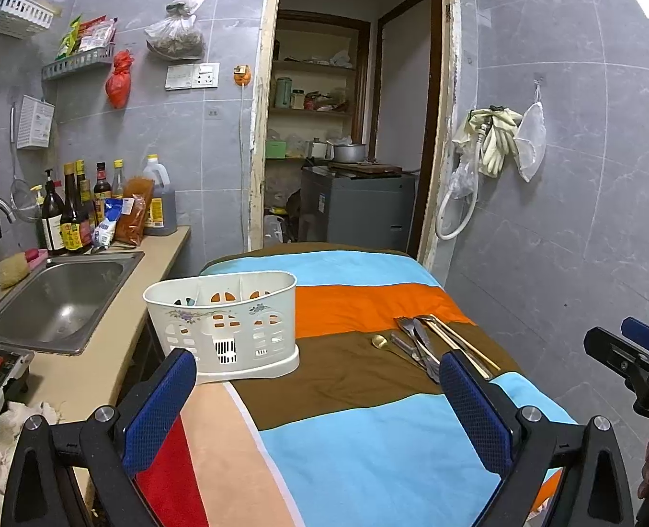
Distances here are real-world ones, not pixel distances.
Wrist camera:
Any idea how far pixel (220,498) is from pixel (314,501)? That's roughly 8.8 cm.
what is distance of pixel (380,82) to the camera Its depth is about 183.1 cm.
Distance from pixel (525,209) to pixel (434,64)? Estimated: 70.4 cm.
Depth reading at pixel (559,304)? Somewhere near 68.6 cm.
depth from camera for pixel (314,501) 20.5 cm.
What is the depth value of pixel (525,209)? Roughly 81.4 cm from the viewpoint.
